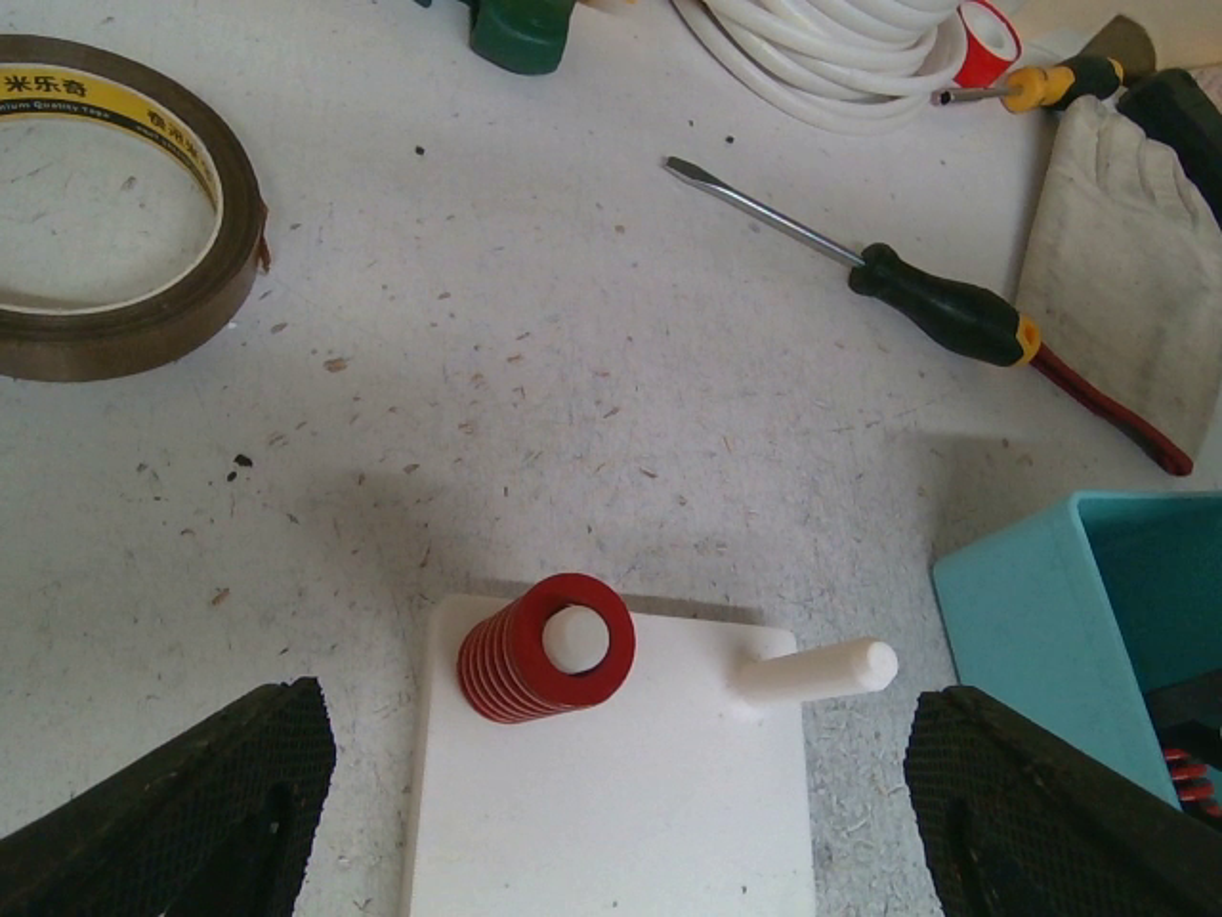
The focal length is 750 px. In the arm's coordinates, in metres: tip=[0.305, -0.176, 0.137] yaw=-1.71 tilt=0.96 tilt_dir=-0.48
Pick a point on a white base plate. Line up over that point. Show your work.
White base plate: at (655, 801)
Going straight down, the gripper lands at: (443, 771)
Error right in the picture ~ 0.061 m
Error up in the picture ~ -0.007 m
Picture right, in the arm's axes = (cos(yaw), sin(yaw)) = (cos(-1.71), sin(-1.71)) = (-0.139, -0.990)
Picture up, in the arm's axes = (-sin(yaw), cos(yaw)) = (0.990, -0.139)
Move = error right * picture right + error up * picture up = 0.061 * (-0.139, -0.990) + (-0.007) * (0.990, -0.139) = (-0.015, -0.059) m
New position = tip + move = (0.305, -0.176) + (-0.015, -0.059) = (0.290, -0.235) m
Distance to move = sqrt((-0.015)**2 + (-0.059)**2) = 0.061 m
Already lined up (within 0.02 m)? 0.061 >= 0.02, so no
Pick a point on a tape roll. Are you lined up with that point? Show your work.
Tape roll: at (52, 77)
Going straight down, the gripper lands at: (443, 771)
Error right in the picture ~ -0.131 m
Error up in the picture ~ 0.180 m
Picture right, in the arm's axes = (cos(yaw), sin(yaw)) = (cos(-1.71), sin(-1.71)) = (-0.139, -0.990)
Picture up, in the arm's axes = (-sin(yaw), cos(yaw)) = (0.990, -0.139)
Move = error right * picture right + error up * picture up = -0.131 * (-0.139, -0.990) + 0.180 * (0.990, -0.139) = (0.196, 0.105) m
New position = tip + move = (0.305, -0.176) + (0.196, 0.105) = (0.501, -0.071) m
Distance to move = sqrt(0.196**2 + 0.105**2) = 0.222 m
Lined up (within 0.02 m)? 0.222 >= 0.02, so no
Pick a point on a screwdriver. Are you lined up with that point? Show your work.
Screwdriver: at (969, 319)
Going straight down, the gripper lands at: (443, 771)
Error right in the picture ~ 0.219 m
Error up in the picture ~ 0.195 m
Picture right, in the arm's axes = (cos(yaw), sin(yaw)) = (cos(-1.71), sin(-1.71)) = (-0.139, -0.990)
Picture up, in the arm's axes = (-sin(yaw), cos(yaw)) = (0.990, -0.139)
Move = error right * picture right + error up * picture up = 0.219 * (-0.139, -0.990) + 0.195 * (0.990, -0.139) = (0.163, -0.244) m
New position = tip + move = (0.305, -0.176) + (0.163, -0.244) = (0.468, -0.420) m
Distance to move = sqrt(0.163**2 + (-0.244)**2) = 0.293 m
Lined up (within 0.02 m)? 0.293 >= 0.02, so no
